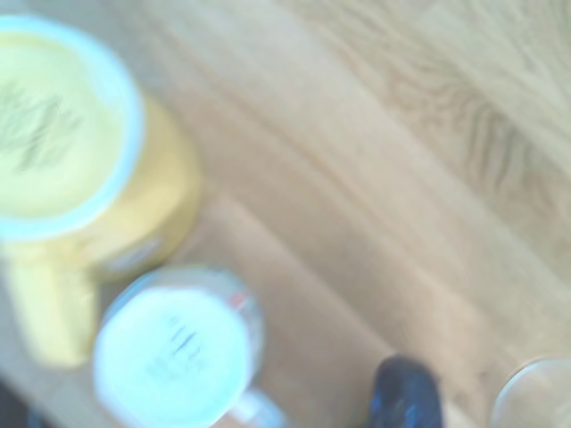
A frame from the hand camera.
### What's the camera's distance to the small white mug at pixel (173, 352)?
21.7 centimetres

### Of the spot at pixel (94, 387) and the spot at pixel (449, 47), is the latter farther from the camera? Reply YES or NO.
YES

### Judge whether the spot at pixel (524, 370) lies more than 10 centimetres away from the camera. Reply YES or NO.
YES

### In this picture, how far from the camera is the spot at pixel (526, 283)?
32.1 centimetres

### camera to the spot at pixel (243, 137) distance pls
30.3 centimetres

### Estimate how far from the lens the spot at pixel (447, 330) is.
31.1 centimetres

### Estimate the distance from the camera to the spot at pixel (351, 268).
30.6 centimetres

